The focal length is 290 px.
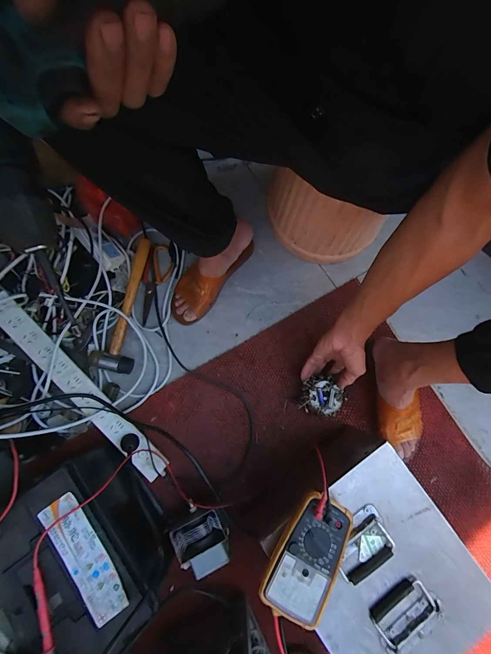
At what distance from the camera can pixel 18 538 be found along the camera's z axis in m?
0.422

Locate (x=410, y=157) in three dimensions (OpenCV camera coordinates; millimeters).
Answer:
(181, -187, 316)

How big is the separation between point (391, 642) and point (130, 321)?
733 mm

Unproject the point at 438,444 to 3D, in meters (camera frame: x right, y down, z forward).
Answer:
(0.448, 0.271, 0.666)

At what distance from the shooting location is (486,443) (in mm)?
674

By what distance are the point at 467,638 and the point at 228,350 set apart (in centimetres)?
61.7

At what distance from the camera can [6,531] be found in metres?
0.422

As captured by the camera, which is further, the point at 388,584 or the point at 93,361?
the point at 93,361

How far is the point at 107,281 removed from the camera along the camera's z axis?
0.670 m

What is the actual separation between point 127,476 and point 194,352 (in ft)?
0.955

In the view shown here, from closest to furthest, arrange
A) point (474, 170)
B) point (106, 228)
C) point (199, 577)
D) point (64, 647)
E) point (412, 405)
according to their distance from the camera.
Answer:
point (474, 170) → point (64, 647) → point (199, 577) → point (412, 405) → point (106, 228)

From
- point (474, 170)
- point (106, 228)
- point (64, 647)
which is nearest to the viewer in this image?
point (474, 170)

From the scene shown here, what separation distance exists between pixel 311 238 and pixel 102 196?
484 millimetres

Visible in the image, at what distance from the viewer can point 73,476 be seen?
445 mm

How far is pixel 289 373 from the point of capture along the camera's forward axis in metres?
0.675

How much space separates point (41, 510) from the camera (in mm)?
427

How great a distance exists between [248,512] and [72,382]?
0.456 meters

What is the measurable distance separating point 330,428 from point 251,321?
301mm

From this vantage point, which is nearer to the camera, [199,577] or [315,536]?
[315,536]

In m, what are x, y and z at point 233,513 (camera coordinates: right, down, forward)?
(-0.024, 0.397, 0.611)

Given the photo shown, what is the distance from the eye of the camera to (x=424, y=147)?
30.1cm

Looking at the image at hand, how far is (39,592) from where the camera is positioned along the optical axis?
0.397 metres

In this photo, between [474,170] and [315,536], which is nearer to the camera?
[474,170]
